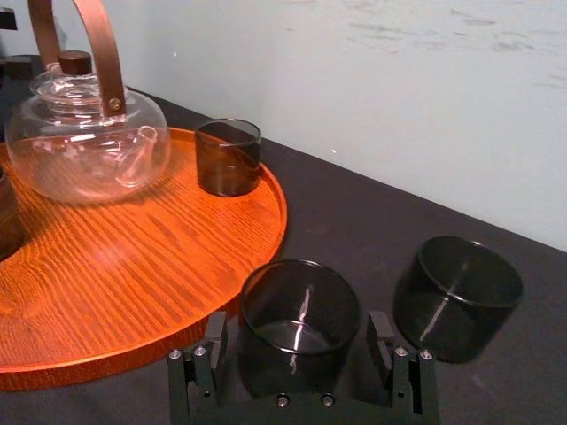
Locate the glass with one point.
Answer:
(301, 293)

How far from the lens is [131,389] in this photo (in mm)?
196

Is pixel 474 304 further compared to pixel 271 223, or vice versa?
pixel 271 223

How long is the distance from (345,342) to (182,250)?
0.17 m

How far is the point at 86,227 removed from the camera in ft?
1.00

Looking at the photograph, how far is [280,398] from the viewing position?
12.5 cm

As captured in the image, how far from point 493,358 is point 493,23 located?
0.945 feet

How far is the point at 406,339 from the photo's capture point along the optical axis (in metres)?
0.24

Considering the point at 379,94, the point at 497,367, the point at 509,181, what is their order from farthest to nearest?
the point at 379,94
the point at 509,181
the point at 497,367

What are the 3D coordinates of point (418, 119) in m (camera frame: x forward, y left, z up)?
(0.388, -0.149, 0.109)

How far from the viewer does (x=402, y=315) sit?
24.6 cm

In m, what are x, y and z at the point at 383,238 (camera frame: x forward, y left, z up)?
(0.338, -0.095, -0.020)

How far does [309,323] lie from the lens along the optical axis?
240 millimetres

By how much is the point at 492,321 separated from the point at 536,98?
23.5cm

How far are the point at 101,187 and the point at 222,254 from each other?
0.414 feet

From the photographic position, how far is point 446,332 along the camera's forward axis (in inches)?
8.61

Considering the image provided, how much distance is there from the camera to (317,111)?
454 mm
